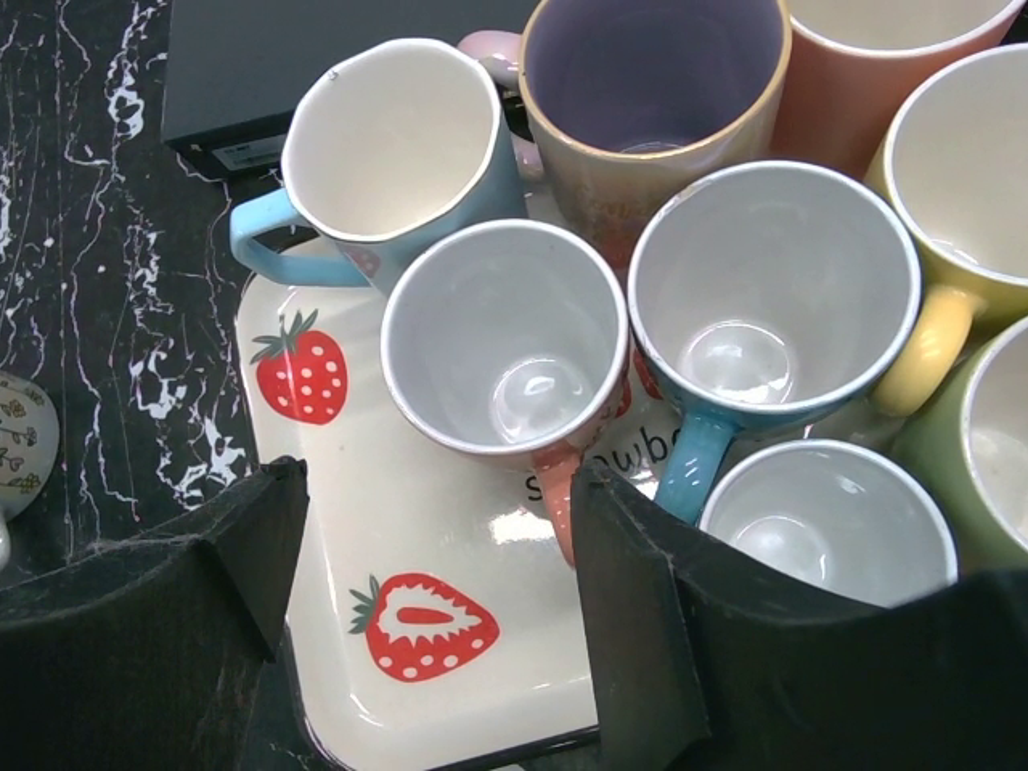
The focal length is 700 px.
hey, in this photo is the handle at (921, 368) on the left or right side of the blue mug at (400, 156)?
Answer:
Right
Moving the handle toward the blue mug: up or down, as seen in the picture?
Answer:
Up
